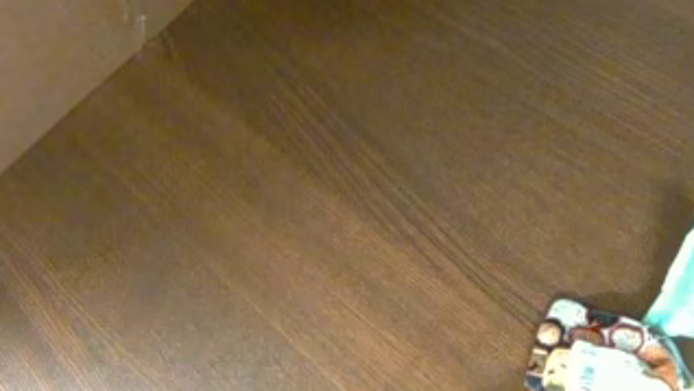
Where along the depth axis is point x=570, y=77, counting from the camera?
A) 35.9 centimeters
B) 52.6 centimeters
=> B) 52.6 centimeters
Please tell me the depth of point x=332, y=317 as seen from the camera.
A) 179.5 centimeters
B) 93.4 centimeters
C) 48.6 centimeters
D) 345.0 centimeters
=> C) 48.6 centimeters
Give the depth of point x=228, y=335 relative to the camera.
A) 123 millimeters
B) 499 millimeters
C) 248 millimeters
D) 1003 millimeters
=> B) 499 millimeters
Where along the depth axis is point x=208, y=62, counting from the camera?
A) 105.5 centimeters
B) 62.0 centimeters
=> B) 62.0 centimeters
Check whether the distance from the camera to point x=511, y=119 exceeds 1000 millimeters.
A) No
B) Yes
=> A) No
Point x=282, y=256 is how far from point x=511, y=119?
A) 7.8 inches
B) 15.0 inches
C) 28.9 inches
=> A) 7.8 inches
